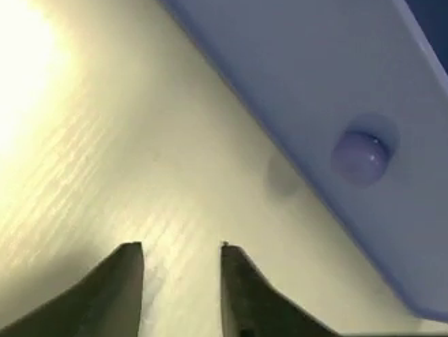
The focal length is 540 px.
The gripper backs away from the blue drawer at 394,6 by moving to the left.
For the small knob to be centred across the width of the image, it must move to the left.
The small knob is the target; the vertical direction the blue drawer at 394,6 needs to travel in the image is down.
